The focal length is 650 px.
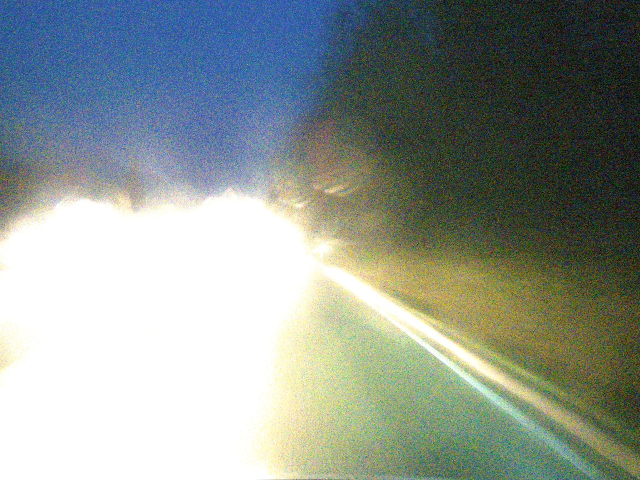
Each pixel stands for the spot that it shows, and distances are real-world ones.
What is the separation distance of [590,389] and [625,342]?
1988mm

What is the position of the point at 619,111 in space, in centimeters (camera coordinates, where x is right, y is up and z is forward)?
(721, 295, 1568)

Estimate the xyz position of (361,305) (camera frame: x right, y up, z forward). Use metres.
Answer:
(0.95, -1.45, 14.90)

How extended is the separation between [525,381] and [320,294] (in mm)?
11395

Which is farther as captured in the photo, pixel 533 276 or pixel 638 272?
pixel 533 276

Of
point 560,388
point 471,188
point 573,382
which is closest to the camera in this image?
point 560,388

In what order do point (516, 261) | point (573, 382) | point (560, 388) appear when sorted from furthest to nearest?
point (516, 261) → point (573, 382) → point (560, 388)

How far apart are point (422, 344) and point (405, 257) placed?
639 inches

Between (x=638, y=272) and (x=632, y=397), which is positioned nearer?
(x=632, y=397)

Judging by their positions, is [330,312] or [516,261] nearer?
[330,312]

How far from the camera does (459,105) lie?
76.7ft

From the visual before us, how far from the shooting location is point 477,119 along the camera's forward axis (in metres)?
23.7

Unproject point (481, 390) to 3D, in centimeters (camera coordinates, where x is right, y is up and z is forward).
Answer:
(170, -151, 684)

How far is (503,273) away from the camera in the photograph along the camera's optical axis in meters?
15.9

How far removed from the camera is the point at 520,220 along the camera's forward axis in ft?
73.9

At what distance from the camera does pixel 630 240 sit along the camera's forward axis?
43.6 feet

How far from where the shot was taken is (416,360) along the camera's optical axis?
8.35 metres

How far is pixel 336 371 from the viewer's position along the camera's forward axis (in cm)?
752

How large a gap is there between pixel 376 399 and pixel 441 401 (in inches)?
24.7

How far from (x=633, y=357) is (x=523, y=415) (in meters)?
2.59

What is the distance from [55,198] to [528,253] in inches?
1869

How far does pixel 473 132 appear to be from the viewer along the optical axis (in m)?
27.2

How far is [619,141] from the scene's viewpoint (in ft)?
51.3
